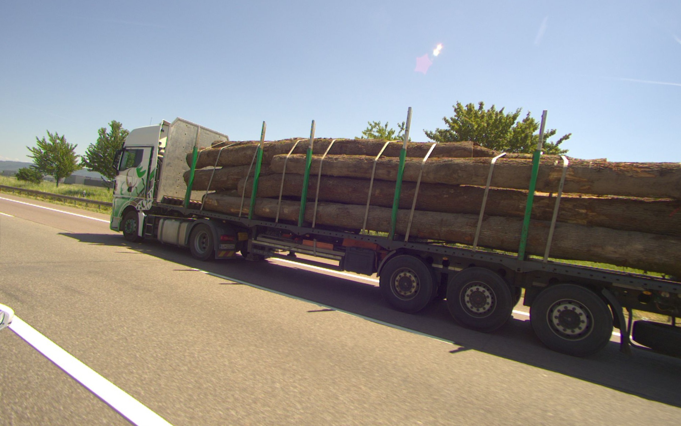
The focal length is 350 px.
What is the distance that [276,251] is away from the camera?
8.15m

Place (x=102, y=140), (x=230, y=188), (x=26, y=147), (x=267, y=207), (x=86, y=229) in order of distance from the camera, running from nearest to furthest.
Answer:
(x=267, y=207) < (x=230, y=188) < (x=86, y=229) < (x=102, y=140) < (x=26, y=147)

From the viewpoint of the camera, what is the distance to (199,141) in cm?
1042

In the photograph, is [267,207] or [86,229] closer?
[267,207]

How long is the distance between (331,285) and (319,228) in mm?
1451

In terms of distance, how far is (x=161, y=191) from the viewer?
10.4 m

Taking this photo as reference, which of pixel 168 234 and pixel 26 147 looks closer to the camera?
pixel 168 234

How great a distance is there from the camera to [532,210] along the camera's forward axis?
19.1 feet

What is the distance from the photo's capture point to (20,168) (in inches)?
1921

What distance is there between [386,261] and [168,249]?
7.37 m

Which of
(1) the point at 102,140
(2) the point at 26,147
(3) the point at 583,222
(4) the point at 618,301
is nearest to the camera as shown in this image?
(4) the point at 618,301

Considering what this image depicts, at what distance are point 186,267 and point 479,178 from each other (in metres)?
6.53

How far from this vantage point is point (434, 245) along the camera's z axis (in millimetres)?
6478

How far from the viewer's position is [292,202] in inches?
322

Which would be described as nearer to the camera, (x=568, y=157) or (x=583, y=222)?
(x=583, y=222)

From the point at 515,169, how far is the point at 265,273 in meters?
6.00

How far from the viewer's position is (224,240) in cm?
922

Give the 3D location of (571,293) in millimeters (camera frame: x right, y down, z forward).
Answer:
(3713, 1094, 5665)

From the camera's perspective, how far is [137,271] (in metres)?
7.02

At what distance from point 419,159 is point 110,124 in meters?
38.7

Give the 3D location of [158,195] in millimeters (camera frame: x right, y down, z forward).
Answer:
(-5596, -781, 10636)

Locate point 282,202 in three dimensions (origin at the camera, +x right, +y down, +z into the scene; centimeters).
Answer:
(-139, -44, 822)

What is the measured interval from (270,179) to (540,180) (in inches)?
227
